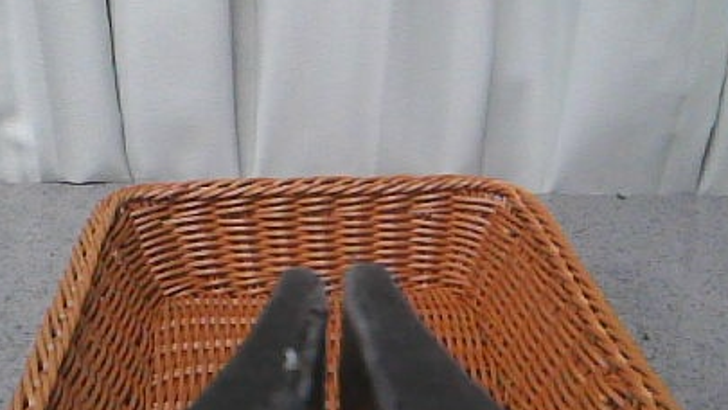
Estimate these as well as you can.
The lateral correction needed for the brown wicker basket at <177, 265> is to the left.
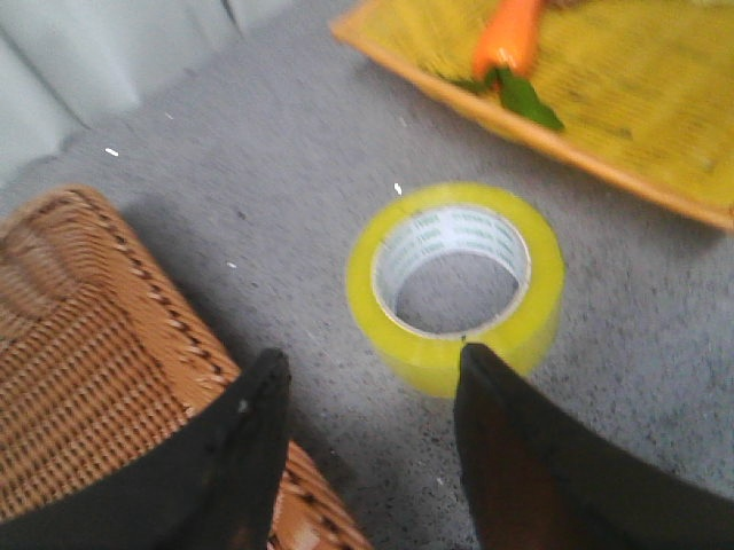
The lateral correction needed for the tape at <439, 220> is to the right.
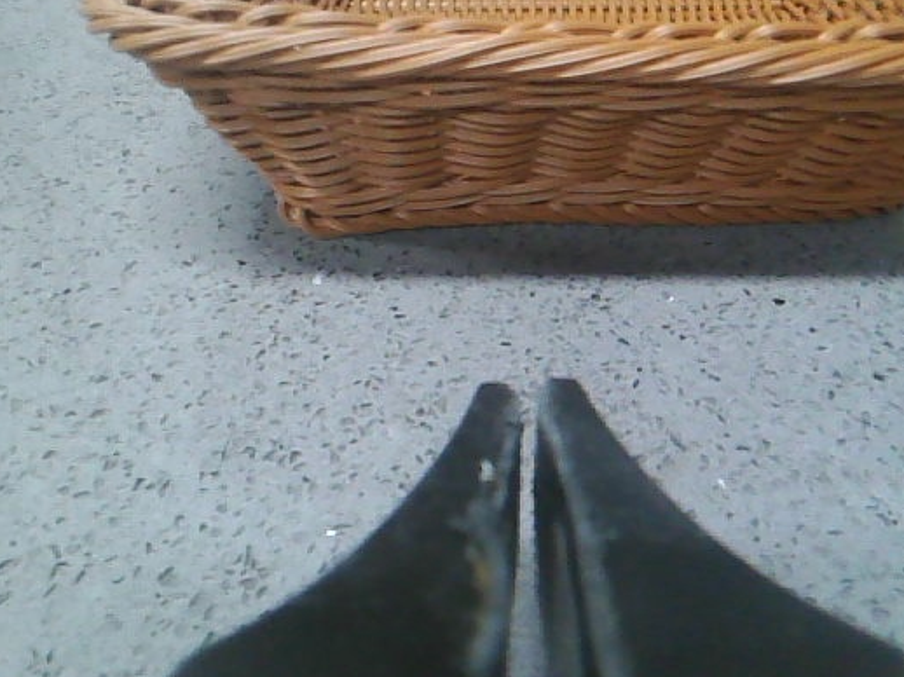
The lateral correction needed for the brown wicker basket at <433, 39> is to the left.
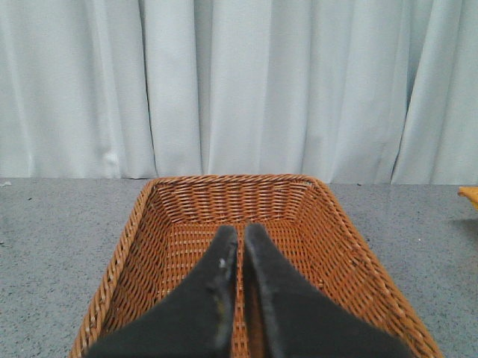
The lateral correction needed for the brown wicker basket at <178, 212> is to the left.
